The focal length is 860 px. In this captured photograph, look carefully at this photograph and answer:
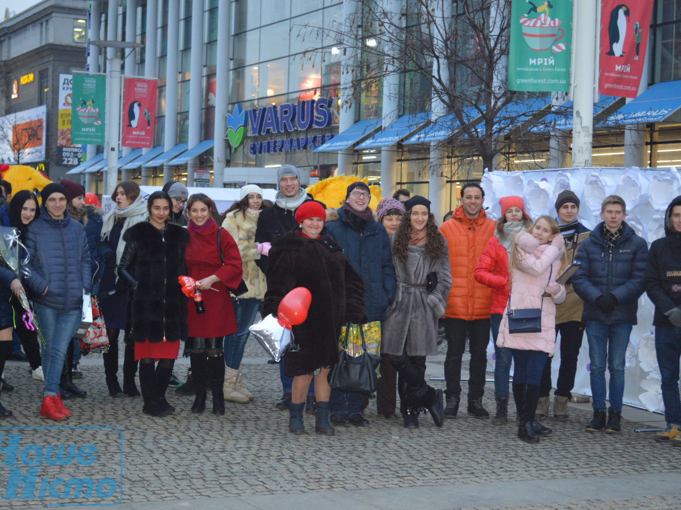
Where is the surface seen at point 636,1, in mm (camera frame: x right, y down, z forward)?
(5173, -4427, 14931)

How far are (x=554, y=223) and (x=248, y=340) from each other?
639 centimetres

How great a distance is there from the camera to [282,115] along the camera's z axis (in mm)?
33799

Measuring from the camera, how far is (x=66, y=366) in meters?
7.77

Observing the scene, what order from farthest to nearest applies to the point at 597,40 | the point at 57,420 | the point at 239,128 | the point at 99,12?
the point at 99,12 > the point at 239,128 > the point at 597,40 > the point at 57,420

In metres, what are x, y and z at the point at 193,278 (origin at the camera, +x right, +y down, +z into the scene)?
(-1.21, 0.19, 7.10)

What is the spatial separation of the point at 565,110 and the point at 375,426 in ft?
36.3

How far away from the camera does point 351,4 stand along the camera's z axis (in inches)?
1147

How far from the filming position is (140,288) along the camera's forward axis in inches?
271

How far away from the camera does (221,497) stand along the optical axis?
473 cm

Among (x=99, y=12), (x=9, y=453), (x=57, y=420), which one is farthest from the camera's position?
(x=99, y=12)

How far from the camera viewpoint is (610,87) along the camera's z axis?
14061 mm

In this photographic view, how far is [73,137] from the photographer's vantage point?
25.0 m

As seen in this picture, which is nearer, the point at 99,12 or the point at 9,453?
the point at 9,453

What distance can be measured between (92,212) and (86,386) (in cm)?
166

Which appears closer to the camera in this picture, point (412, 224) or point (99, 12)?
point (412, 224)

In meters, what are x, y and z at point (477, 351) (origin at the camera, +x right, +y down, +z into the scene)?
(1.19, 0.84, 7.40)

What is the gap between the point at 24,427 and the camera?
20.6 ft

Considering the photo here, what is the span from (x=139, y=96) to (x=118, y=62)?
1597mm

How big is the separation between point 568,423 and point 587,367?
1017 millimetres

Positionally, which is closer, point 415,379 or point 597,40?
point 415,379

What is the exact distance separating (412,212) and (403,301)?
0.73 metres

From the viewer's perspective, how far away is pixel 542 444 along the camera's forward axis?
21.4ft
